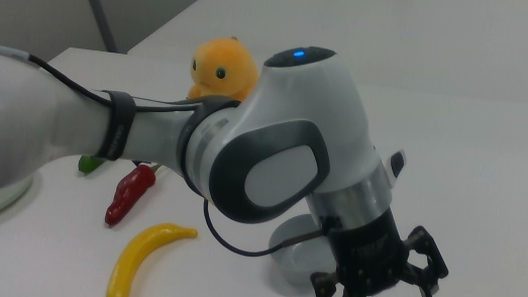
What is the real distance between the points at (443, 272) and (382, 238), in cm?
10.9
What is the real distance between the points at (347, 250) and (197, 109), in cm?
21.0
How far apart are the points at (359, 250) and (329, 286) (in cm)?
7.0
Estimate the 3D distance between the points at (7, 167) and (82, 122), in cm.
11.5
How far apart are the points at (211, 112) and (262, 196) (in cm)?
11.2
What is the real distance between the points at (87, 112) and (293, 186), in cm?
19.7
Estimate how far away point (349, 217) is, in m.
0.601
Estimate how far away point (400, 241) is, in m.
0.653
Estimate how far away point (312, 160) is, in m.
0.547
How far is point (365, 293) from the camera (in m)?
0.663
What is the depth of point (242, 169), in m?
0.521
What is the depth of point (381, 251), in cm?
62.8
